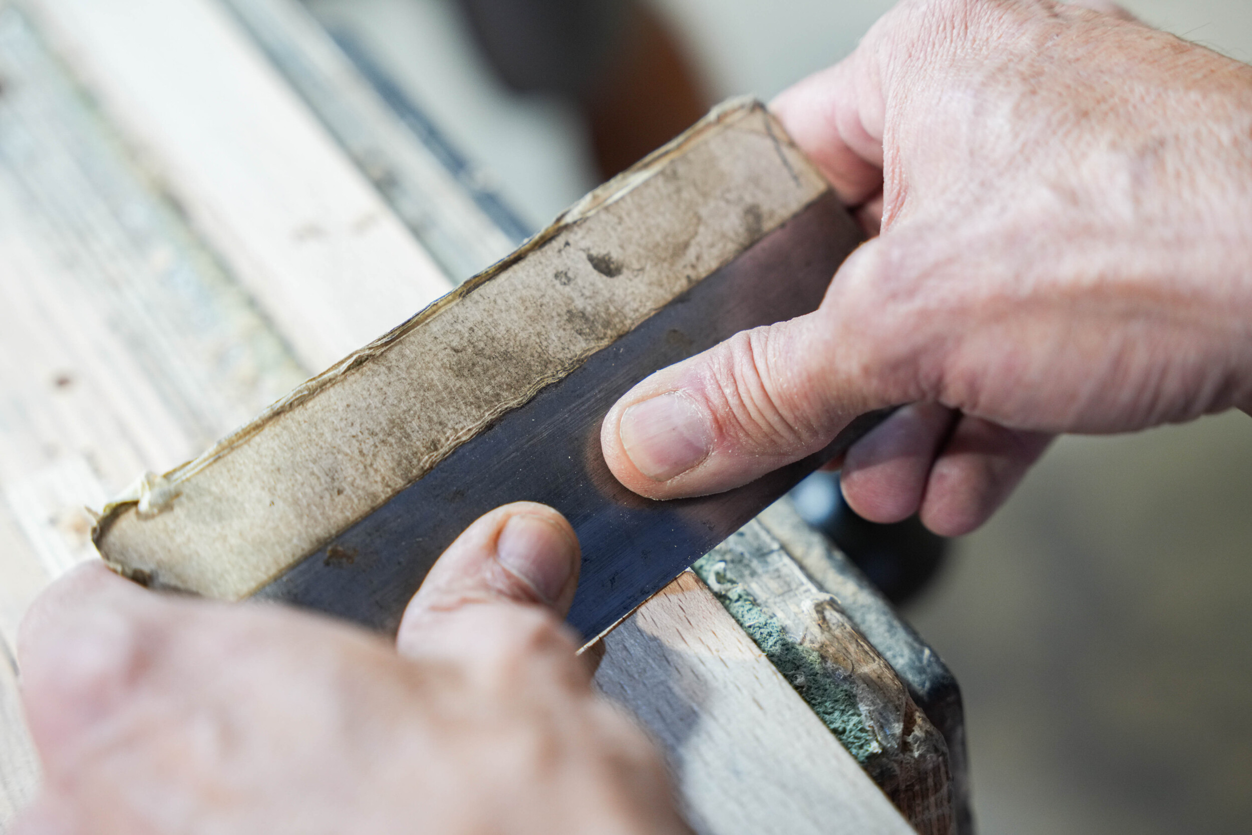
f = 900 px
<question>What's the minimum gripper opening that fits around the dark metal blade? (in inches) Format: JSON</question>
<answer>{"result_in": 2.1}</answer>
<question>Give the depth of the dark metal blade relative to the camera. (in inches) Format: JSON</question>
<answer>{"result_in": 6.6}</answer>
